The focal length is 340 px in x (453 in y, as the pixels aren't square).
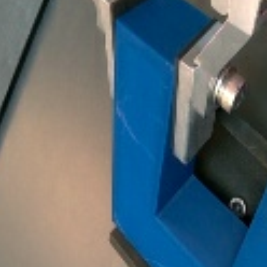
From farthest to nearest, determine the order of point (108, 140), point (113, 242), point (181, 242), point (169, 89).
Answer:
point (108, 140) → point (113, 242) → point (181, 242) → point (169, 89)

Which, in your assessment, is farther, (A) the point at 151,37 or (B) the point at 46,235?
(B) the point at 46,235

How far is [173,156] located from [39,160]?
0.524ft

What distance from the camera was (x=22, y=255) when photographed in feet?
0.913

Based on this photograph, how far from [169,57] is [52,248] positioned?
0.609 feet

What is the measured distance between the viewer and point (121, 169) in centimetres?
16.5

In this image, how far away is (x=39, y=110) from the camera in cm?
27.9

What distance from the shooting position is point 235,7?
0.101 metres

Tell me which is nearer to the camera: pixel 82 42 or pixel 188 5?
pixel 188 5

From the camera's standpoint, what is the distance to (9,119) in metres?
0.296

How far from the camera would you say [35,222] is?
0.274m

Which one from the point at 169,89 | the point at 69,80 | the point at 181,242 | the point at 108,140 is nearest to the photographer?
the point at 169,89

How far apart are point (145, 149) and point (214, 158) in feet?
0.221

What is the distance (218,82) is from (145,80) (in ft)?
0.098

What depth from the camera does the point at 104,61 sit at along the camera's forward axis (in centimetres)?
25.1

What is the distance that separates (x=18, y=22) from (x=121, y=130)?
16.5cm

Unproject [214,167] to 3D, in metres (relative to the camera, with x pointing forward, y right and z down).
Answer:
(0.197, 0.048, 0.015)

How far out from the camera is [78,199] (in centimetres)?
25.3

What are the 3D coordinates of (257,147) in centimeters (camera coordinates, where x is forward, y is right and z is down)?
(14.7, 5.4, 0.5)

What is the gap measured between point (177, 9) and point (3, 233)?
0.749 feet

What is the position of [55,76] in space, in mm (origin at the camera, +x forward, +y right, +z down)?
(274, -62, -34)

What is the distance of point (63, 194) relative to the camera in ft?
0.856

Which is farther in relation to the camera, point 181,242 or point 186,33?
point 181,242
